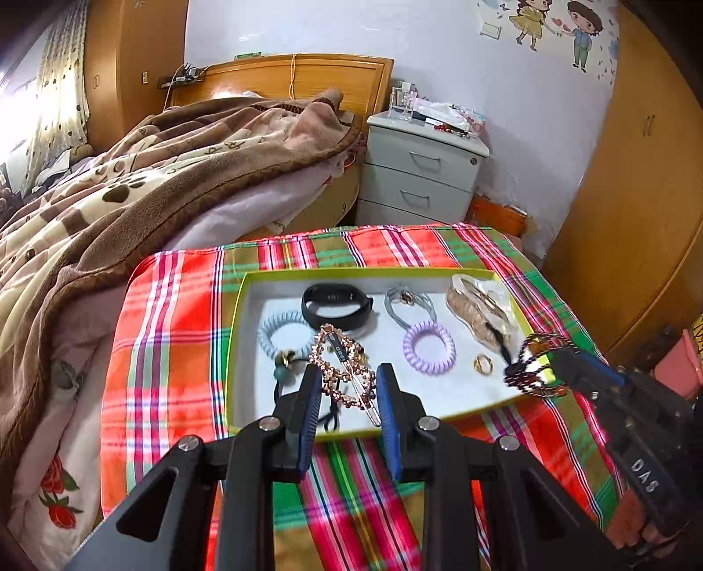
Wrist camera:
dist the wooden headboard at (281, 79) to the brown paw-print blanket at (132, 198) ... 1.019 m
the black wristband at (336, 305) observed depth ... 0.255 m
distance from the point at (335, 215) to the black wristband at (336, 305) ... 0.644 m
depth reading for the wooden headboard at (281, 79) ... 0.976 m
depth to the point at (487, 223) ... 1.016 m
